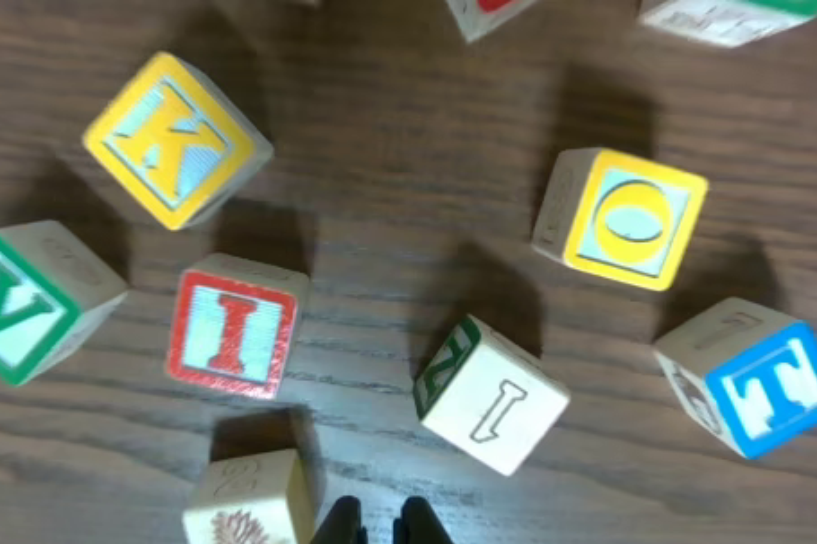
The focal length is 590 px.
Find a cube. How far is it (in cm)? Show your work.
Location: (489, 401)
Edge pixels: (454, 443), (522, 351)
Span in pixels = √((522 − 454)² + (443 − 351)²) = 114 px
True span ≈ 3.1 cm
Distance = focal length × true span ÷ span in pixels = 590 × 3.1 ÷ 114 = 16.0 cm
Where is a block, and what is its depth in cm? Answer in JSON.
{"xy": [31, 295], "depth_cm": 14.6}
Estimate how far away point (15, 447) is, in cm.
18.9
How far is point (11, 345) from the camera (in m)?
0.15
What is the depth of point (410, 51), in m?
0.16
